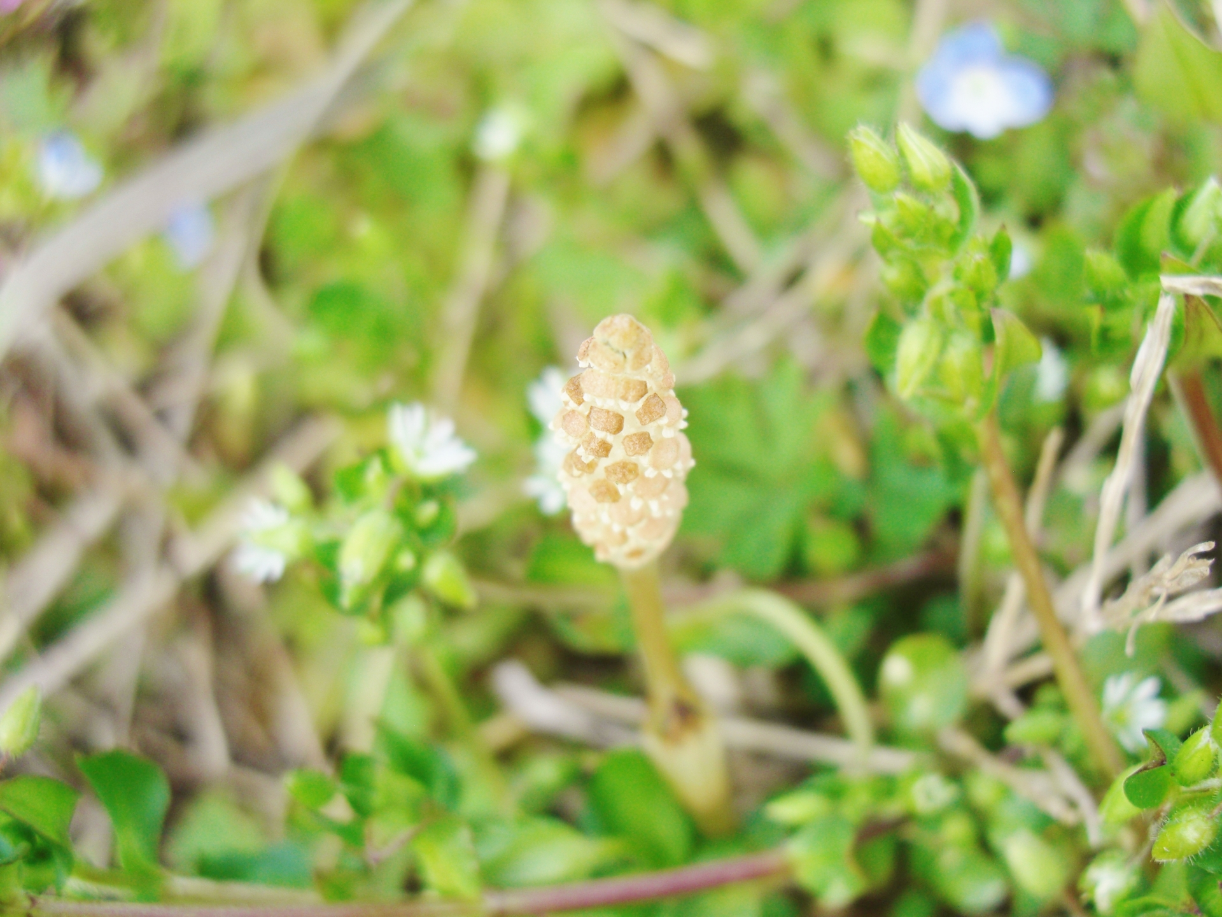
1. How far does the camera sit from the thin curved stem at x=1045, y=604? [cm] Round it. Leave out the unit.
15
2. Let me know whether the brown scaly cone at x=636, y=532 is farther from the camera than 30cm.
No.
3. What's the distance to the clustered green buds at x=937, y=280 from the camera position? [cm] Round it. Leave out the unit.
14
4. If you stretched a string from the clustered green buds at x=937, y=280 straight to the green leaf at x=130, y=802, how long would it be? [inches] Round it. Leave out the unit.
4
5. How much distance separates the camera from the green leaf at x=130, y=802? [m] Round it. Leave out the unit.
0.15
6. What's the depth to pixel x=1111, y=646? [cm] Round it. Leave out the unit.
17
